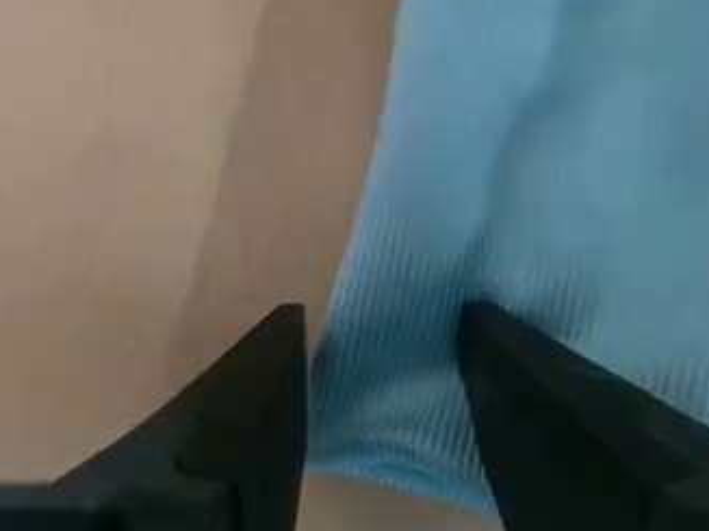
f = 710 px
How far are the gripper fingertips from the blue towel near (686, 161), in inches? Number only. 2.1
